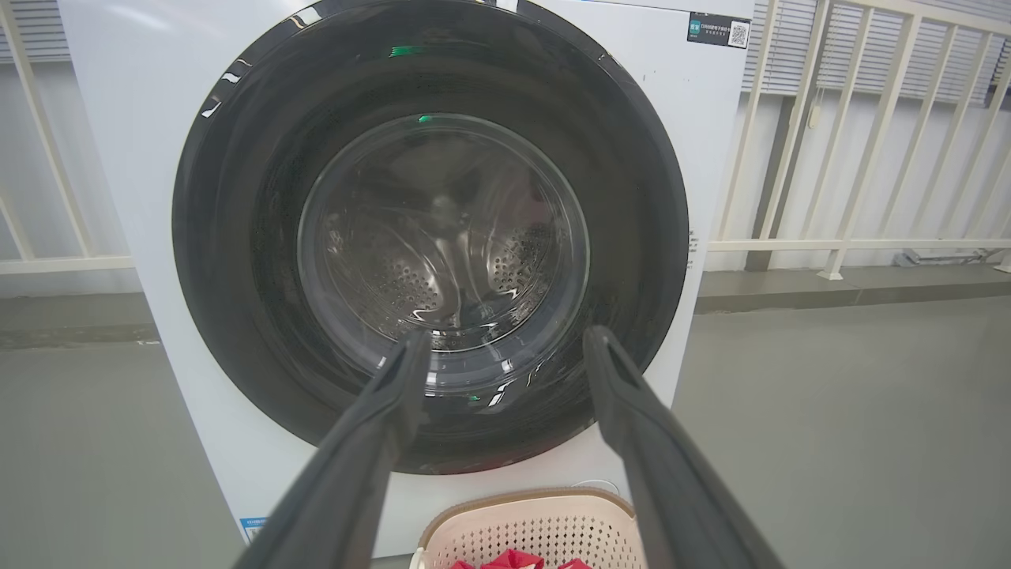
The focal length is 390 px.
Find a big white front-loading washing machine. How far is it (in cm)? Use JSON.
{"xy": [398, 164], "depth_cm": 37.4}
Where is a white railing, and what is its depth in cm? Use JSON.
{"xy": [89, 261], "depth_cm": 108.5}
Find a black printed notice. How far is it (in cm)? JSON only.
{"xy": [717, 30], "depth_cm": 36.2}
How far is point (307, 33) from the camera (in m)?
0.275
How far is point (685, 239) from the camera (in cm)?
38.4
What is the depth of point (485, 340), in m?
0.476
